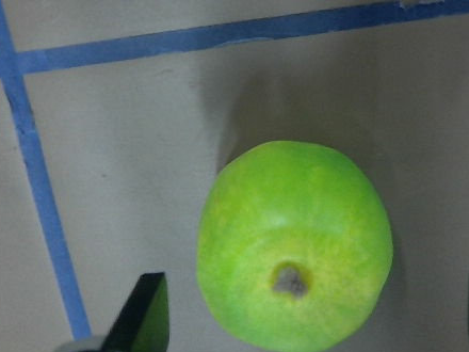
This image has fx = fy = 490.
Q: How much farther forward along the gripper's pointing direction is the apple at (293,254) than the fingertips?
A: 1.0cm
